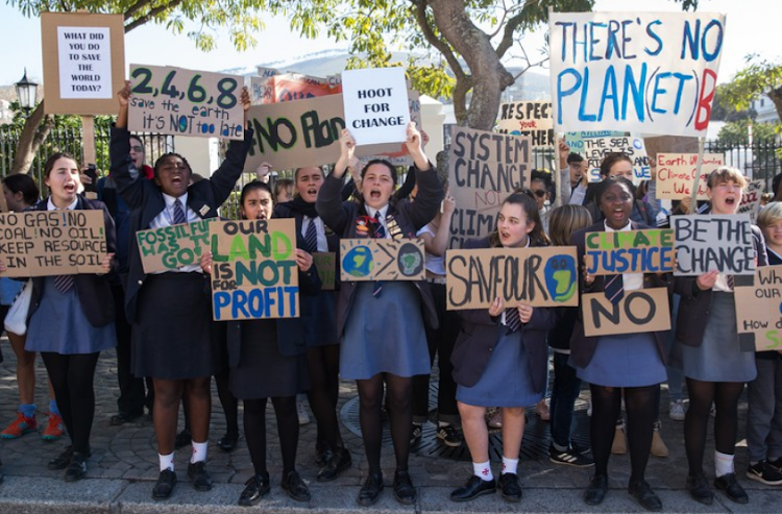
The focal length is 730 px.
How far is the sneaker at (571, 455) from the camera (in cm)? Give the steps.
Edge pixels: (548, 452), (592, 458)
True size across the line of sight ≈ 32.0 cm
Size in the image = √((592 - 548)² + (458 - 452)²) = 44 px
Distance from the camera = focal length × true size / size in the image = 730 × 32.0 / 44 = 530.9 cm
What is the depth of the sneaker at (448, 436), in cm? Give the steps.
Edge pixels: (436, 435), (462, 435)
True size across the line of sight ≈ 19.8 cm
Size in the image = 462 - 436 = 26 px
Distance from the camera = focal length × true size / size in the image = 730 × 19.8 / 26 = 555.9 cm
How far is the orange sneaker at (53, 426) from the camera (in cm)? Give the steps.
Edge pixels: (53, 412), (53, 441)
True size across the line of sight ≈ 22.2 cm
Size in the image = 441 - 412 = 29 px
Distance from the camera = focal length × true size / size in the image = 730 × 22.2 / 29 = 558.8 cm
